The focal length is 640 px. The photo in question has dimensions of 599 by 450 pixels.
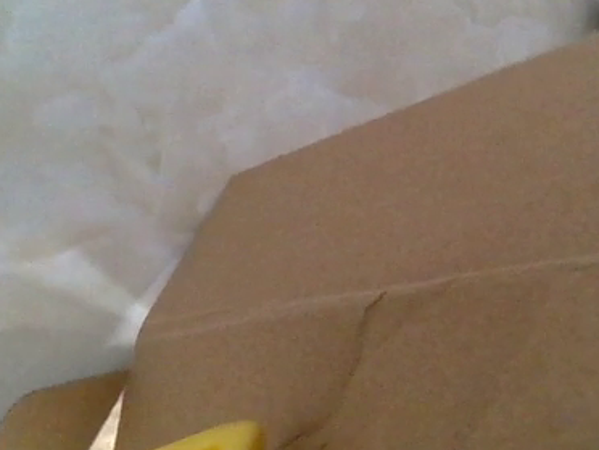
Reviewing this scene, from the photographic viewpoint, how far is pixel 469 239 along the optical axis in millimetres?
90

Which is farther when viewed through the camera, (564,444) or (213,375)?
(213,375)

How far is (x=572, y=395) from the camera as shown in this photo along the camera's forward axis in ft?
0.204

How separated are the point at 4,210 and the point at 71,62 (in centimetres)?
3.9

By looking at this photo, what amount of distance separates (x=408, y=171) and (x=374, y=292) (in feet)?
0.096

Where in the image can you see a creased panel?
(564, 368)

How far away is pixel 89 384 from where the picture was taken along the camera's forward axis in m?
0.157

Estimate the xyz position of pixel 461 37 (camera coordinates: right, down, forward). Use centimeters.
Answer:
(6.3, -7.2, 24.2)

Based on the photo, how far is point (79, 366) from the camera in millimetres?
157

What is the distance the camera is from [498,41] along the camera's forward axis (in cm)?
25.5

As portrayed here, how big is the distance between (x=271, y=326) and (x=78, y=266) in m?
0.066

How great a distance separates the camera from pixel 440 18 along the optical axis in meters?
0.236

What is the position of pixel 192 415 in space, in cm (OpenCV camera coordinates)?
(-2.0, 3.6, 12.0)

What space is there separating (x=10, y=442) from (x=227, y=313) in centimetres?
6.3

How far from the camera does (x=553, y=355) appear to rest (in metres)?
0.067

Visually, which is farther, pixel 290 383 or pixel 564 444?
pixel 290 383

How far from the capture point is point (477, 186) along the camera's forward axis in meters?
0.097

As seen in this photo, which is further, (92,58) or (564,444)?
(92,58)
